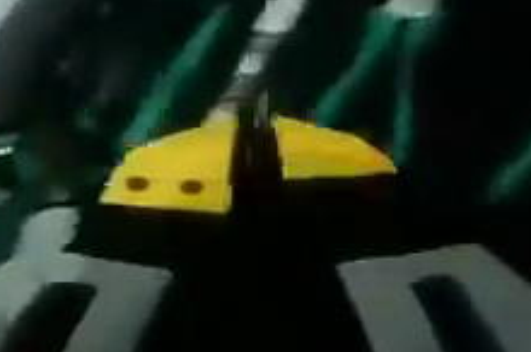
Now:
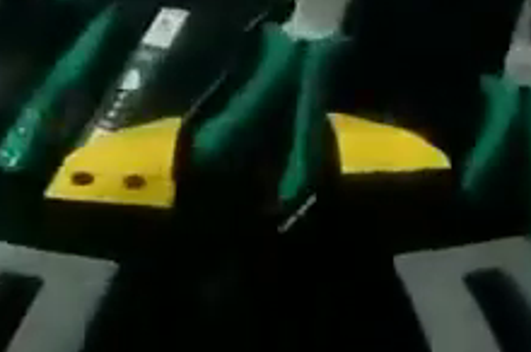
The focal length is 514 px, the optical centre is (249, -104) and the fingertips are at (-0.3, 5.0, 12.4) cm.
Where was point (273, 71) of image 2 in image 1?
[375, 50]
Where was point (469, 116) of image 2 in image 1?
out of view
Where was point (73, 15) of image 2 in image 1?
[190, 6]
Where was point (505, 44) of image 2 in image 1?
out of view
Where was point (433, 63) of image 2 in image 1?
[517, 38]
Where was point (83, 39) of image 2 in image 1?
[201, 29]
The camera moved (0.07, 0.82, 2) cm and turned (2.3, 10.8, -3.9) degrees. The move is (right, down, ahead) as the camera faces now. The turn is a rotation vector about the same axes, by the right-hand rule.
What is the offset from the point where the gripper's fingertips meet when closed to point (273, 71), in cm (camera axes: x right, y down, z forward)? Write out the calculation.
Match in image 1: (375, 50)
Lens distortion: small
Without the rotation = (375, 50) rotated by (-2.3, -10.8, 3.9) degrees = (266, 73)
Shift in x = 266 - 273 = -7 px, too small to triangulate
Depth ≈ 17.5 cm
Right of the camera ≈ 0.9 cm
Down from the camera ≈ 6.2 cm
From the fingertips = (right, down, depth) - fingertips = (0.9, 6.2, 17.5) - (-0.3, 5.0, 12.4) = (1.2, 1.2, 5.1) cm
Between the fingers? no
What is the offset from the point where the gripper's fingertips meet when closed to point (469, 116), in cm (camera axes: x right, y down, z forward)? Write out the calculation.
Match in image 1: out of view, so can't triangulate
Depth ≈ 13.0 cm
Right of the camera ≈ 6.4 cm
Down from the camera ≈ 6.4 cm
From the fingertips = (right, down, depth) - fingertips = (6.4, 6.4, 13.0) - (-0.3, 5.0, 12.4) = (6.7, 1.4, 0.6) cm
Between the fingers? no
